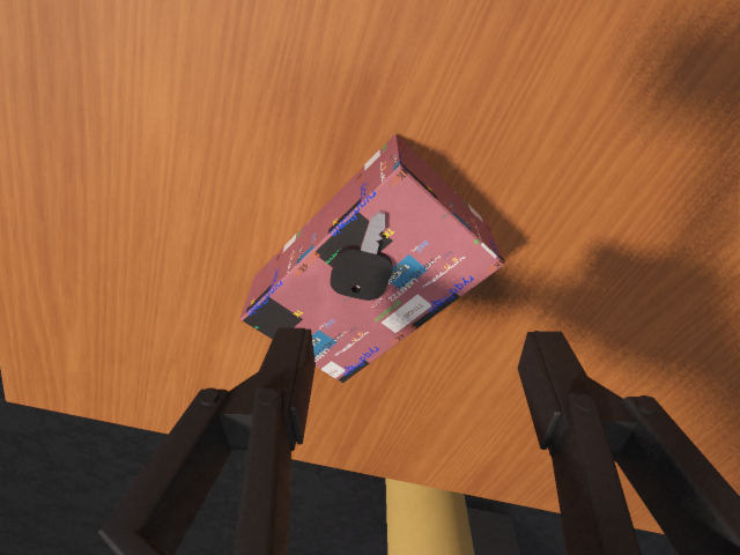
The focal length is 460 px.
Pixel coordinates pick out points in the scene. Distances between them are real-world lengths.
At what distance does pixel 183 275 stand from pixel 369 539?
1.813 metres

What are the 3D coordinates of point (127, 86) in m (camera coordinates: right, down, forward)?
(-0.097, -0.076, 0.184)

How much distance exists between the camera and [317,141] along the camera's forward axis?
19.7cm

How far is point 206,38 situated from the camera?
0.570 ft

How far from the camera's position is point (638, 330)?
262 mm

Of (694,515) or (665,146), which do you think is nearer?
(694,515)

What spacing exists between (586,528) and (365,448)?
0.250 meters

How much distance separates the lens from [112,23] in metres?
0.171

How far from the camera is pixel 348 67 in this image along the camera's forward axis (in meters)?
0.180

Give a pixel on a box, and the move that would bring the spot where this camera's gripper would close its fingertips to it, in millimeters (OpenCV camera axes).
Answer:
(417,249), offset (5, -33, 45)

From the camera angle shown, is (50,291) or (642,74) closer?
(642,74)

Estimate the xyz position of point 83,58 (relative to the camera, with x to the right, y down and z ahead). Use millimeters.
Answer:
(-111, -85, 178)

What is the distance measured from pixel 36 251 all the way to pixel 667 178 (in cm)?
30.4

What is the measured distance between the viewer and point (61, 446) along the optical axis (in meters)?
1.396

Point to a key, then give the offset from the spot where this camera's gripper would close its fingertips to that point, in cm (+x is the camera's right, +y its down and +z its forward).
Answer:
(363, 265), offset (-1.7, -2.7, 4.6)

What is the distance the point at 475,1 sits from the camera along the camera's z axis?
0.547 ft

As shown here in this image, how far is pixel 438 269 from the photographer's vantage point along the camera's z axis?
7.62 inches

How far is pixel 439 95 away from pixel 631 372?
0.211 meters

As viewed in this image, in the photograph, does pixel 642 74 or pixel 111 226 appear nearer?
pixel 642 74
